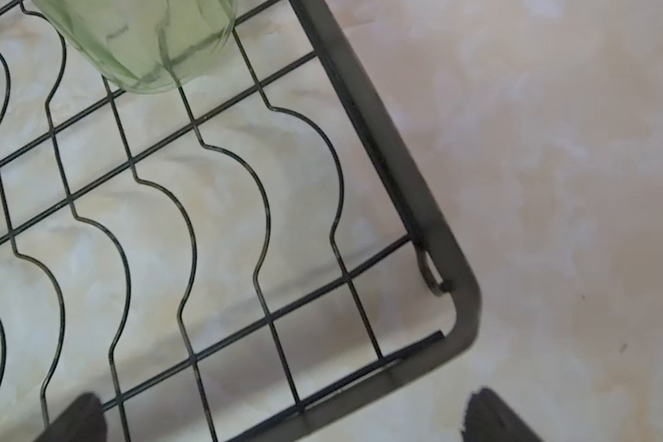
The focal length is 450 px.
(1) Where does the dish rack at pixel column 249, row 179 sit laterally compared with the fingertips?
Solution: From here, 1.5 cm to the left.
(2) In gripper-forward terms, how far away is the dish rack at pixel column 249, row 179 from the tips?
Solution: Looks like 12.9 cm.
